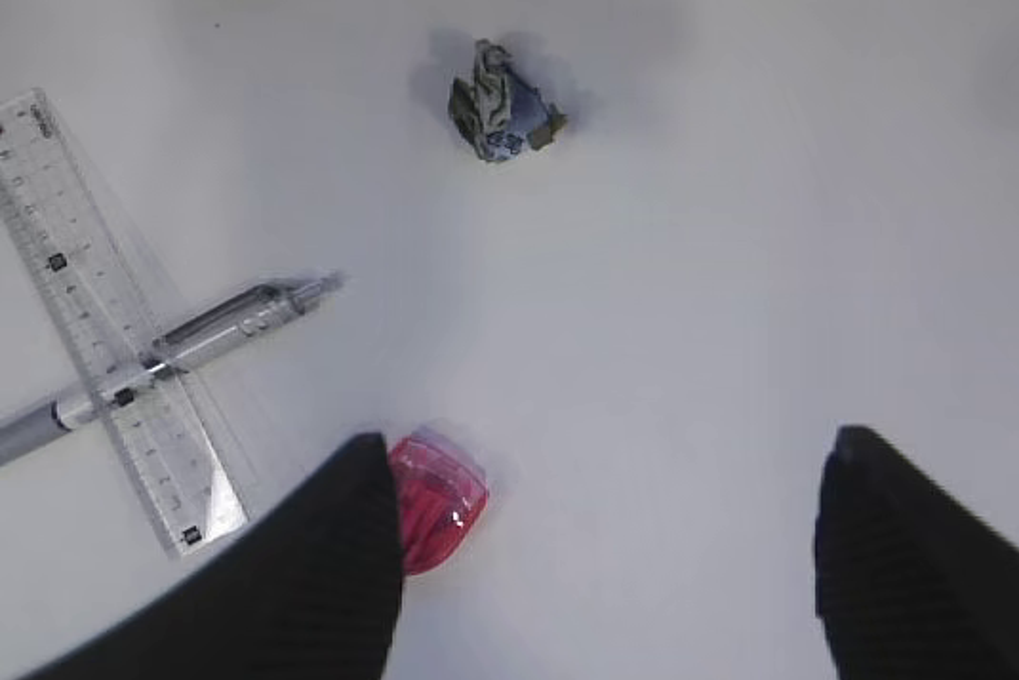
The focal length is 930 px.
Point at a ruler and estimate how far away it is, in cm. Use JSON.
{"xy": [73, 260], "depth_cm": 31.3}
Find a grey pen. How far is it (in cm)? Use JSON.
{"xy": [273, 305], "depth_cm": 31.3}
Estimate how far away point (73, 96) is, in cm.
31.4
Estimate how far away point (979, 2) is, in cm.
33.4
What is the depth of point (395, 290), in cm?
32.3
